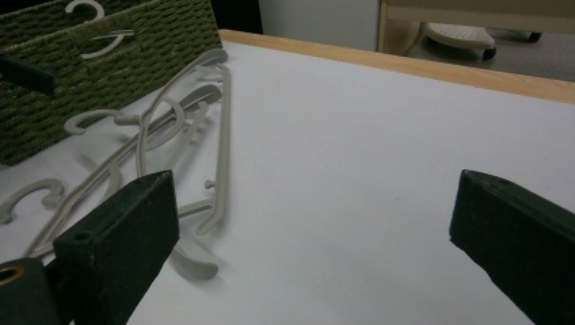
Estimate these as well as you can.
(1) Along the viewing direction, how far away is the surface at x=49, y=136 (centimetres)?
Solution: 38.8 cm
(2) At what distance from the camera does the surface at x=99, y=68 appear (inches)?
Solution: 16.1 in
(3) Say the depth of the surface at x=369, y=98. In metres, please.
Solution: 0.383 m
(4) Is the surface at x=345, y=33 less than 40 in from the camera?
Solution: Nope
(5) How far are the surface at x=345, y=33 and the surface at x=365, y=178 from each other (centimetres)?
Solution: 142.6 cm
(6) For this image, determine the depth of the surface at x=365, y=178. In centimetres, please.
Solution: 28.2 cm
